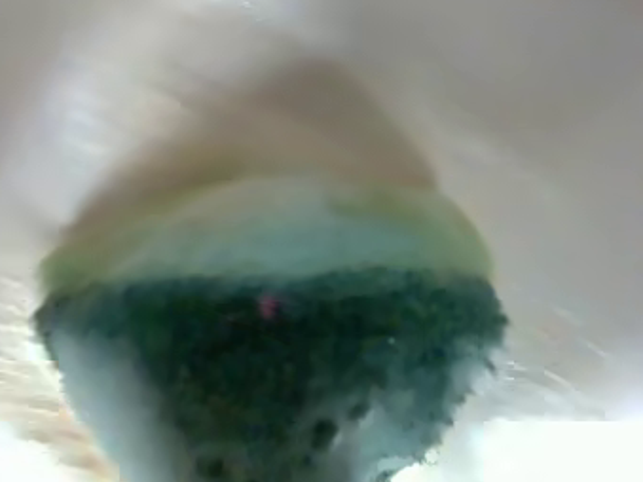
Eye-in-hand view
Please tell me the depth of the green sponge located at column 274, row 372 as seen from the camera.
~6.9 centimetres.
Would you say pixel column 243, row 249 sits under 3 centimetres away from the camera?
No.
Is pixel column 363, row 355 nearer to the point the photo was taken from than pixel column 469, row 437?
Yes.
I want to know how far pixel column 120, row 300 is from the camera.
~7.5 centimetres.
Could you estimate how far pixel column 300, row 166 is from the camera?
~8.1 centimetres.
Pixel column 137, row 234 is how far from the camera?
~7.8 centimetres.
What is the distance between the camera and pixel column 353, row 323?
~7.1 centimetres.
